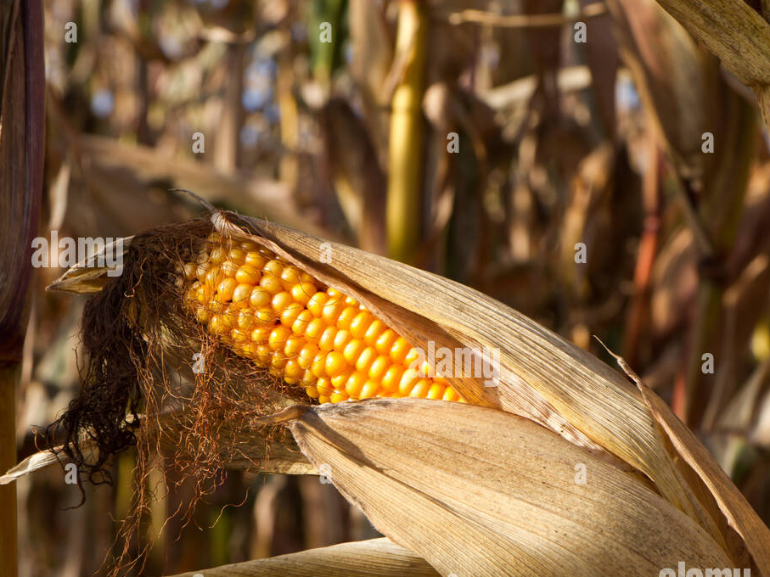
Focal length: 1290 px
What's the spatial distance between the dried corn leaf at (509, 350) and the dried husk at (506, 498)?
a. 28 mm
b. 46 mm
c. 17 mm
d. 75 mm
b.
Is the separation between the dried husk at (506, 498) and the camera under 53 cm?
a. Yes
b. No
a.
